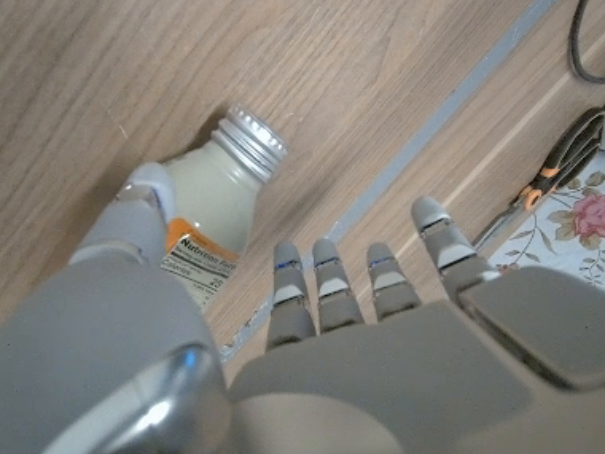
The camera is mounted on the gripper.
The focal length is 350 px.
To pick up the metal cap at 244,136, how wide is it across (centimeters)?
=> I'd say 2.1 cm.
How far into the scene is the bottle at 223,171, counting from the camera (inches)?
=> The bottle at 223,171 sits about 6.9 in away.
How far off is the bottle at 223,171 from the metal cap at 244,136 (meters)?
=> Somewhere around 0.019 m.
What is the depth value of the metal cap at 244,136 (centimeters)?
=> 17.3 cm from the camera.
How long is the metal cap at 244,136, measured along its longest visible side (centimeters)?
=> It comes to about 3.5 cm.
